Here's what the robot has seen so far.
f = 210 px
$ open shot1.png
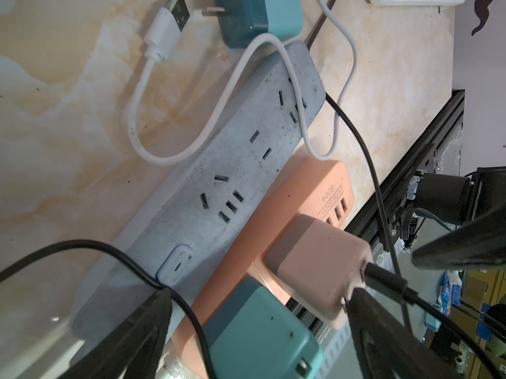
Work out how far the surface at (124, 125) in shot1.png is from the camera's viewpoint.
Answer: 0.100 m
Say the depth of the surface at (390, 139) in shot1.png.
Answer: 0.280 m
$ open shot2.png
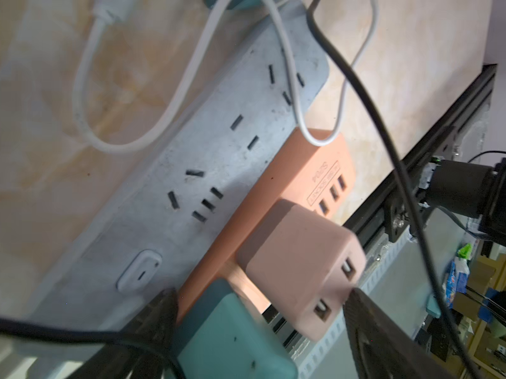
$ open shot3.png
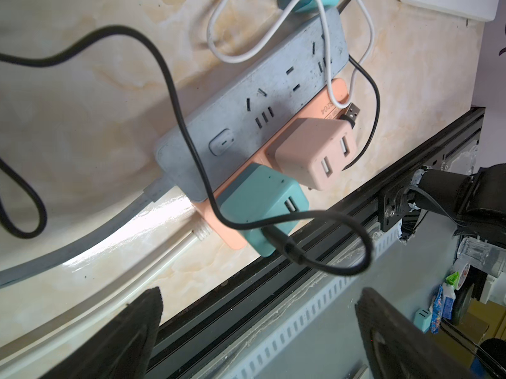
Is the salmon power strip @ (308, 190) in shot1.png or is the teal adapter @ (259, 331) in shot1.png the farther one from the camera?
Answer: the salmon power strip
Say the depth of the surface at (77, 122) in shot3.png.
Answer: 0.119 m
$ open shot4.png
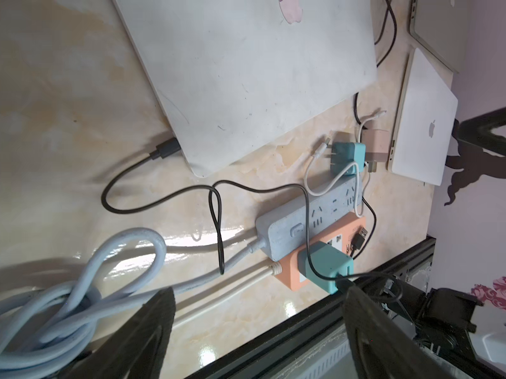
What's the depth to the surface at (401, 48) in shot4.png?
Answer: 0.350 m
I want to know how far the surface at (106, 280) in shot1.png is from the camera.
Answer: 0.082 m
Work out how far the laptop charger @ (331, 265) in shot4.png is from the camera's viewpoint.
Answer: 0.219 m
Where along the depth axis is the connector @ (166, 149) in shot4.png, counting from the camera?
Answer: 0.163 m
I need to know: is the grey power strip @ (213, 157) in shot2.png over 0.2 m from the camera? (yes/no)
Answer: no
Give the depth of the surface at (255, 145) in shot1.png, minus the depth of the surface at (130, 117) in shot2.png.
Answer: 0.021 m
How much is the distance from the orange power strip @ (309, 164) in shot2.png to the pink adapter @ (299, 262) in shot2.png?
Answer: 0.054 m
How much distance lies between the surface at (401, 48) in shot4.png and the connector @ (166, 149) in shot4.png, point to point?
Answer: 0.419 m
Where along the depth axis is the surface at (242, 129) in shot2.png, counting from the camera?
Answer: 0.096 m
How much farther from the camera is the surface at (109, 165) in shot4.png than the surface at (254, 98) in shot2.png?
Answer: 0.057 m
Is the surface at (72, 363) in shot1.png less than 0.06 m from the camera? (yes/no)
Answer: no
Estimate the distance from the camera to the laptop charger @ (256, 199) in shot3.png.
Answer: 0.119 m
